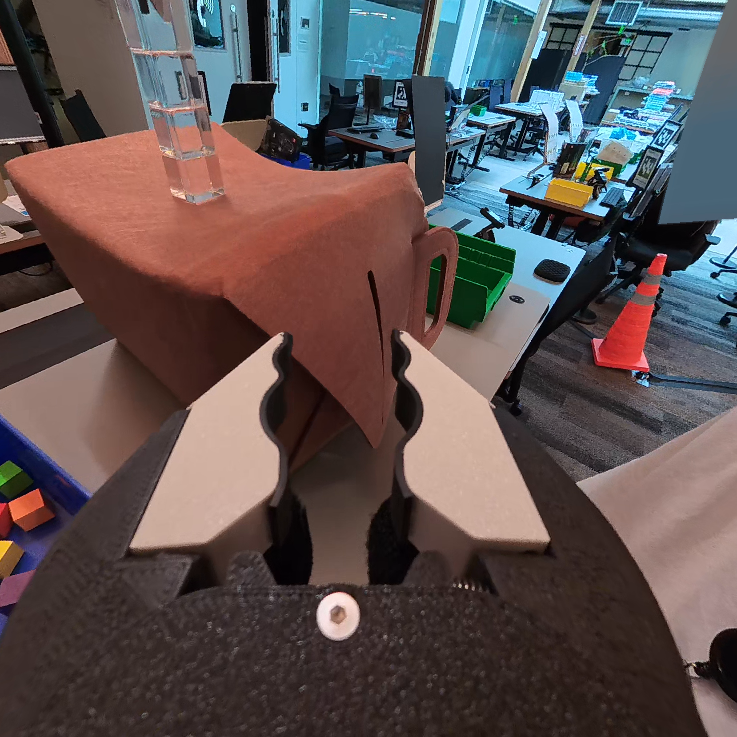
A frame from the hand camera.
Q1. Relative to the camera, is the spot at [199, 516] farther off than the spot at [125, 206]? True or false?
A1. false

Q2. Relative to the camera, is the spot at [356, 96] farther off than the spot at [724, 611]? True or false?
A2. true

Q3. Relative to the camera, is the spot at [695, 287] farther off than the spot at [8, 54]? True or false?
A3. true

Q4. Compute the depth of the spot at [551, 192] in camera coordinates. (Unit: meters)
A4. I'd estimate 2.74 m.

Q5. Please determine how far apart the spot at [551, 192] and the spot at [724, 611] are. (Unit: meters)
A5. Roughly 3.13 m in a straight line.

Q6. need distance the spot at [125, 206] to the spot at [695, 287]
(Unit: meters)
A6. Roughly 4.73 m in a straight line.

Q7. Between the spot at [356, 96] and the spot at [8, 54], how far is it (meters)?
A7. My estimate is 3.01 m.

